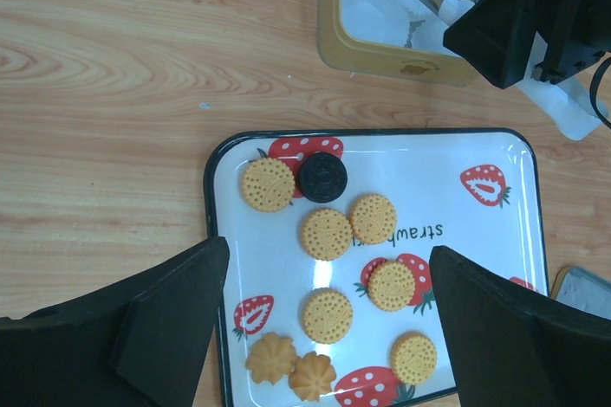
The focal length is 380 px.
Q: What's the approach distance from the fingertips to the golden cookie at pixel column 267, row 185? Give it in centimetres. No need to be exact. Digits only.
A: 14
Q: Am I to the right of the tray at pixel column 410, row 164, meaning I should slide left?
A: No.
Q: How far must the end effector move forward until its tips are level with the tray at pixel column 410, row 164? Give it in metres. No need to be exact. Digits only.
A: 0.19
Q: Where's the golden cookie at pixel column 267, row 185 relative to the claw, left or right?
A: left
